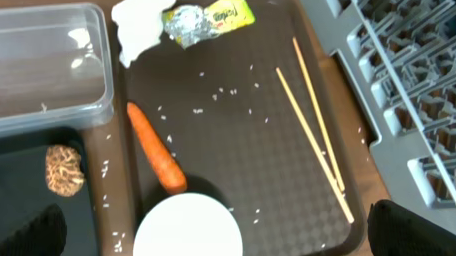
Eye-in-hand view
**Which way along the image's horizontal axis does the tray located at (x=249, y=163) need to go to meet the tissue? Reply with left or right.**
left

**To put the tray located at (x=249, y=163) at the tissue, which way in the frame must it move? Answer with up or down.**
up

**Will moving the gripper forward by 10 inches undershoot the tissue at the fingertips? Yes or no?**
yes

